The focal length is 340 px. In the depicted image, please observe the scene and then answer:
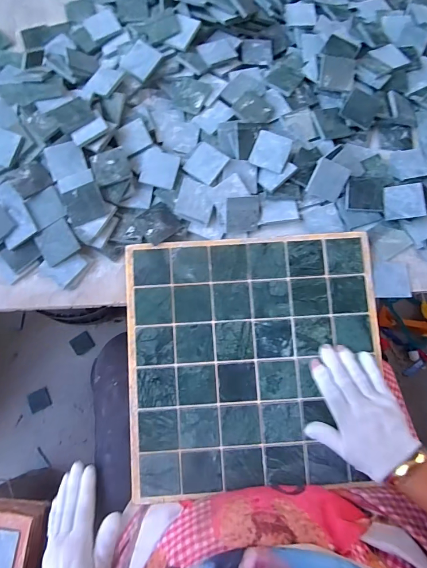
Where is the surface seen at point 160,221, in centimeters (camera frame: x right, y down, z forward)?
(-7.5, -8.9, 47.3)

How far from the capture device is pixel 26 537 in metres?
0.452

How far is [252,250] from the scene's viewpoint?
464mm

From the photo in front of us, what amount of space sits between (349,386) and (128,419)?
28.3cm

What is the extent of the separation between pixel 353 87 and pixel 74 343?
892 mm

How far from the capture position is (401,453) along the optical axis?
0.391 meters

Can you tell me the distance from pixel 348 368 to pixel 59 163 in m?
0.483

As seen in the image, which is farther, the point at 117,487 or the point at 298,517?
the point at 117,487

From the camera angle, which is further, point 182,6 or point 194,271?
point 182,6

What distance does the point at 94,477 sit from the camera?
445 millimetres

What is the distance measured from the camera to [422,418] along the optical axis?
3.070 ft

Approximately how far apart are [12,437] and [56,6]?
3.276 ft

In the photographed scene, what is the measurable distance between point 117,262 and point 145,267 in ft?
0.152

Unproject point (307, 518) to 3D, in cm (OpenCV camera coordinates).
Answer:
(9.8, 24.5, 36.5)

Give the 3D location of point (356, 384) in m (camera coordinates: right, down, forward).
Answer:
(0.177, 0.124, 0.428)

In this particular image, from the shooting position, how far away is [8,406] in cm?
92.1

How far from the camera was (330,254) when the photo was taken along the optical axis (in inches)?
18.20

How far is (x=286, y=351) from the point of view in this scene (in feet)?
1.475

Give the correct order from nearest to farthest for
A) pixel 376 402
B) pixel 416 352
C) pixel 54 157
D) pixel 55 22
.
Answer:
pixel 376 402 < pixel 54 157 < pixel 55 22 < pixel 416 352

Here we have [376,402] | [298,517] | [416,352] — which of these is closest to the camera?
[298,517]

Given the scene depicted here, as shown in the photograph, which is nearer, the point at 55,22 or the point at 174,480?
the point at 174,480

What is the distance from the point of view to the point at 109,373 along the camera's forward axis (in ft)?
1.612

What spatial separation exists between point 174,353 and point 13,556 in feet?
1.104
